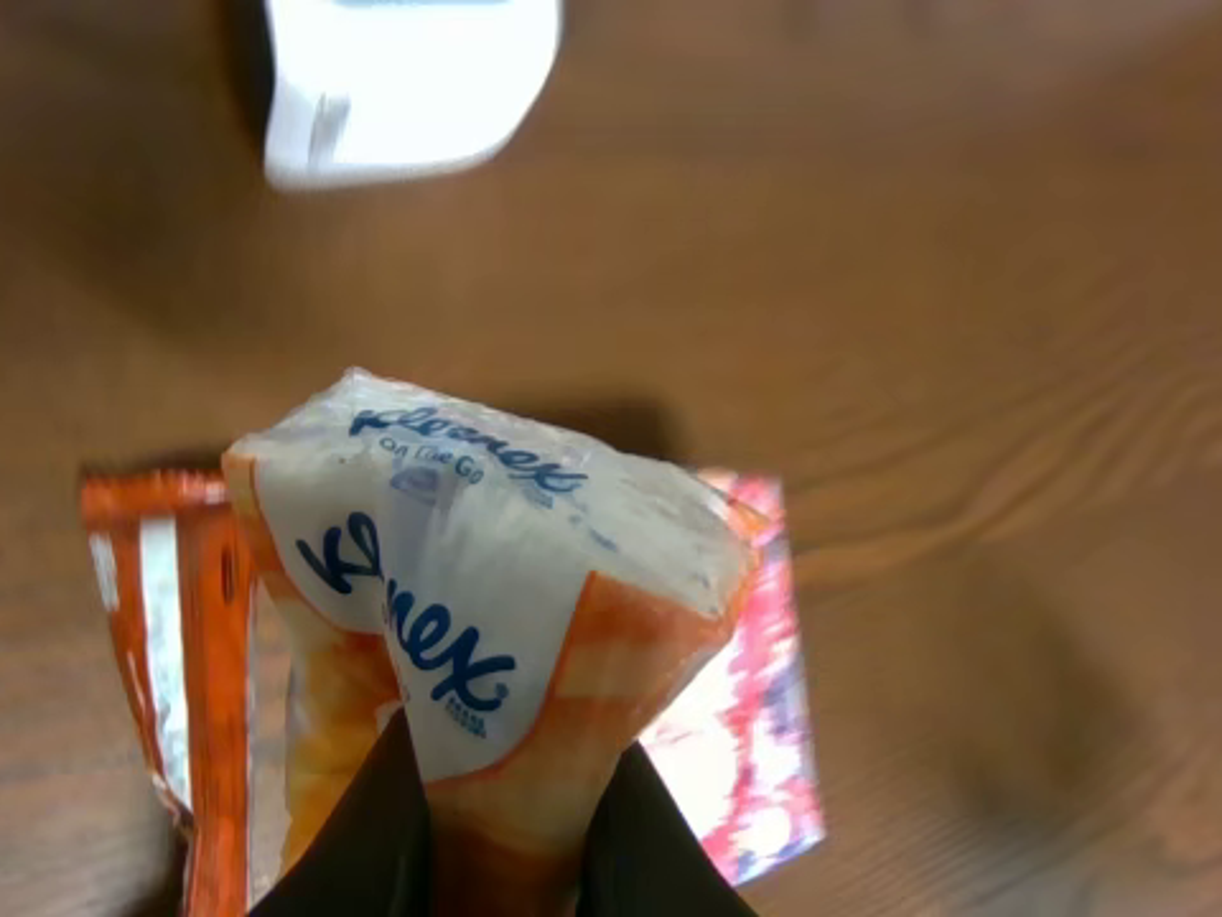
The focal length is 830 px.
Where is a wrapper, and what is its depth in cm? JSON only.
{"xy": [490, 576], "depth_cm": 7.1}
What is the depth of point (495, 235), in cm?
30.0
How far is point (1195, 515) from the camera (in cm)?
49.0
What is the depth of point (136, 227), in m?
0.246
